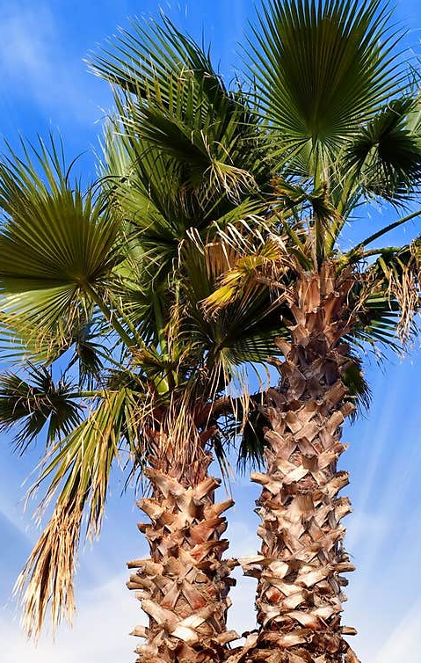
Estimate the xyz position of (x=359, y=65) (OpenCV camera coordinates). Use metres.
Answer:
(1.26, -2.26, 9.04)

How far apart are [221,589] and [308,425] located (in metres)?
1.58

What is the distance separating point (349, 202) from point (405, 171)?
1.96ft

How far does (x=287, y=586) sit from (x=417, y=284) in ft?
9.94

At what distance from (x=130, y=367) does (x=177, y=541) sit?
1811 millimetres

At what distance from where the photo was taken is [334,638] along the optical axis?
8117 mm

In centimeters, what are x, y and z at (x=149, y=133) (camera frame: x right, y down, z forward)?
(-54, -177, 960)

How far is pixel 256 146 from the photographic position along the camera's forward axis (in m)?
9.83

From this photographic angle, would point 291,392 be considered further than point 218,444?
No

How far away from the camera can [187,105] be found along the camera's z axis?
959cm

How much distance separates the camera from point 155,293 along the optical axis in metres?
10.3

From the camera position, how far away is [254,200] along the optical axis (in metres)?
9.76

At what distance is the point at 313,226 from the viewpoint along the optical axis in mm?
9307

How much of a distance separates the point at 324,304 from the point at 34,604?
3637 mm

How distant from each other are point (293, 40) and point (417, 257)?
2.22m

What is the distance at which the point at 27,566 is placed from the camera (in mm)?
9632

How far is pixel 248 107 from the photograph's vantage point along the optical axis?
9744 mm

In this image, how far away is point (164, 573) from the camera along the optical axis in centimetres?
901

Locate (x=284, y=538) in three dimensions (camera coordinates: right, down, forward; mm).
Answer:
(573, 1601, 8338)
